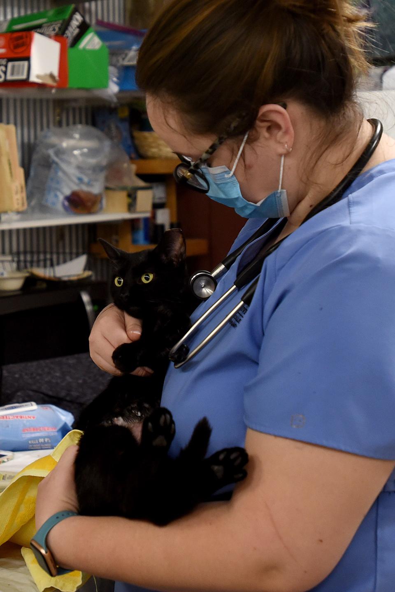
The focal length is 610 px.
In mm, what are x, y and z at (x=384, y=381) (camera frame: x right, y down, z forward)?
(191, 88, 618)

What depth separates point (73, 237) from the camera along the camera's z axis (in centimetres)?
367

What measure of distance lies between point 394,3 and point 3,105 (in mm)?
2549

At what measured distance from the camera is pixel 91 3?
3613 mm

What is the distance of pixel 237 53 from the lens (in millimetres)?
722

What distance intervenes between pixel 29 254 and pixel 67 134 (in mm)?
730

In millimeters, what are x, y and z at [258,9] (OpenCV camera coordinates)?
(74, -349, 738)

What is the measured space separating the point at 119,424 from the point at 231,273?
1.09 ft

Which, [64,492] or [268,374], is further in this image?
[64,492]

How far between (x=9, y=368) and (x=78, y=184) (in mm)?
1243

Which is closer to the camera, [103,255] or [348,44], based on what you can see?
[348,44]

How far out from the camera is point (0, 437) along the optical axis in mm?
1333

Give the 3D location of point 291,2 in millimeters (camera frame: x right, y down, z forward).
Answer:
(116, -363, 749)

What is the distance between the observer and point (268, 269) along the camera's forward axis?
0.79 meters

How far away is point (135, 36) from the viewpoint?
3014 millimetres

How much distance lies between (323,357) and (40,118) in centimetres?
311

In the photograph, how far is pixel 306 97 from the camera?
752 millimetres

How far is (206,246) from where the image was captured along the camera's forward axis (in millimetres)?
3695

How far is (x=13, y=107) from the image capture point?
3227mm

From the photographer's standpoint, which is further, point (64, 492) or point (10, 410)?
point (10, 410)

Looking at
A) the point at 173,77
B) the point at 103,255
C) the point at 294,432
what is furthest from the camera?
the point at 103,255

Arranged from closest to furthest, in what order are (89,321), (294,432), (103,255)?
1. (294,432)
2. (89,321)
3. (103,255)

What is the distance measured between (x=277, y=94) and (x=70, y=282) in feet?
7.36
